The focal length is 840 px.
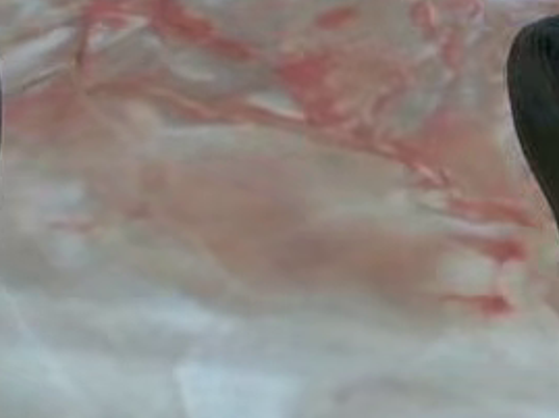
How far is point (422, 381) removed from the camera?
0.24 m

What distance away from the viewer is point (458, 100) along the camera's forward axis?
0.35 metres

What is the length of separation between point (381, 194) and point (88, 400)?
12.3 cm

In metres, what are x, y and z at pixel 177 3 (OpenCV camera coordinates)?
(-0.056, -0.114, 0.456)

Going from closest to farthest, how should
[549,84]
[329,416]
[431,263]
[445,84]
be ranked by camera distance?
[549,84] → [329,416] → [431,263] → [445,84]

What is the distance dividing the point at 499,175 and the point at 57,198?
161 mm

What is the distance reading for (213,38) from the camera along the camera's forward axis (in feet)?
1.36

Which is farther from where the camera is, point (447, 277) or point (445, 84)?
point (445, 84)

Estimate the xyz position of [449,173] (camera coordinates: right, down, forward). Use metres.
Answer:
(0.059, -0.013, 0.308)

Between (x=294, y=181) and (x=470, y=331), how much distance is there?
91 millimetres

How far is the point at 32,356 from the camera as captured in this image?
0.831 ft

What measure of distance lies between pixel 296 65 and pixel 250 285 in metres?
0.15

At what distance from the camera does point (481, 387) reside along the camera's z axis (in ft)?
0.77

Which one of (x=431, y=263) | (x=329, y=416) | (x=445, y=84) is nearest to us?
(x=329, y=416)

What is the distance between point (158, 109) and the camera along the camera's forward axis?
363mm

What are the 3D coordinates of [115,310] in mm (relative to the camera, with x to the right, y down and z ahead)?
(-52, 32, 267)

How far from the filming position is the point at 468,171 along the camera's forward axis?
308mm

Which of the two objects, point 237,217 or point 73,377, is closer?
point 73,377

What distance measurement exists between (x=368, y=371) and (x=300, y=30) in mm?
216

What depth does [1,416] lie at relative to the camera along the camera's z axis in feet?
0.78

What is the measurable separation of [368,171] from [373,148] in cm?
1.5

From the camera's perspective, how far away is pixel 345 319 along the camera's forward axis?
0.841ft

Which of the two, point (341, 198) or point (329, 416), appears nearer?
point (329, 416)
